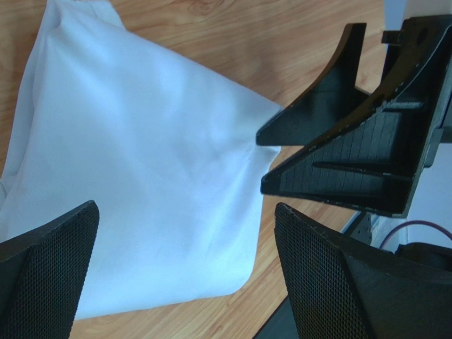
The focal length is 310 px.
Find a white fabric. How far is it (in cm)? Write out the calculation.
Pixel: (135, 124)
Edge pixels: (105, 314), (165, 48)
Size in pixels = √((165 − 105)² + (314 − 48)²) = 273 px
Real size ≈ 18.6 cm
Distance = focal length × real size ÷ size in pixels = 310 × 18.6 ÷ 273 = 21.1 cm
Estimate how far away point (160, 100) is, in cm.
22.0
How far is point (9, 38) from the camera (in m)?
0.174
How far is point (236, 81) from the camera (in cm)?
29.7
